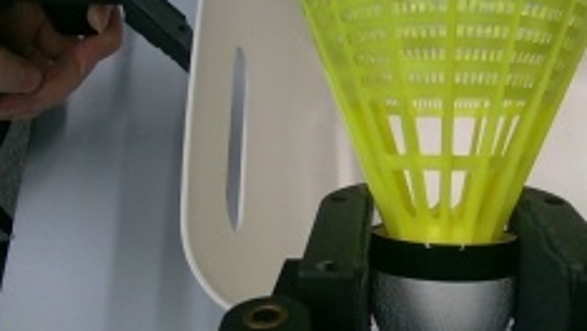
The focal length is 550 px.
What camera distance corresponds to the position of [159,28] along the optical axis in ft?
0.746

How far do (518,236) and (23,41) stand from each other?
0.269 metres

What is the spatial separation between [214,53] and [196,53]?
0.018 m

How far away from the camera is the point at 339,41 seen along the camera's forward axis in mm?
80

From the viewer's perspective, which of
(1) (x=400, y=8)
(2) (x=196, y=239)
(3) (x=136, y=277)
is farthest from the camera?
(3) (x=136, y=277)

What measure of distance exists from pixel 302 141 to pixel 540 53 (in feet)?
0.819

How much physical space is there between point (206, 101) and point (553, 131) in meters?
0.220

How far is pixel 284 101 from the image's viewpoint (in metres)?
0.291

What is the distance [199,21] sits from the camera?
200 millimetres

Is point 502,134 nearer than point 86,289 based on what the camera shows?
Yes

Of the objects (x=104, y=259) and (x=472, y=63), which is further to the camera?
(x=104, y=259)

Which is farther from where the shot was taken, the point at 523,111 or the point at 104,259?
the point at 104,259

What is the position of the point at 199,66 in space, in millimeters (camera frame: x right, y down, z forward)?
(-31, -34, 195)

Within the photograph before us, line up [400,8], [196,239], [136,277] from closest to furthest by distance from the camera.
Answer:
[400,8], [196,239], [136,277]

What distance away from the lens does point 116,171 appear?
35.0 centimetres

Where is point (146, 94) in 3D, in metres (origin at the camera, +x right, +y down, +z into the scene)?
(-0.092, -0.045, 0.372)

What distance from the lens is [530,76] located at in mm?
74

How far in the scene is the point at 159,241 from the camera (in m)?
0.327

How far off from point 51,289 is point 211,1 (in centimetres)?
20.1

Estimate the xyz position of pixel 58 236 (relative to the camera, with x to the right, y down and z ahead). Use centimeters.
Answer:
(-13.3, 4.2, 33.8)

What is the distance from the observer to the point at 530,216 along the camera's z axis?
0.085 m

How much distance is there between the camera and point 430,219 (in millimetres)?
84

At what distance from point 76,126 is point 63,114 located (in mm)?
13
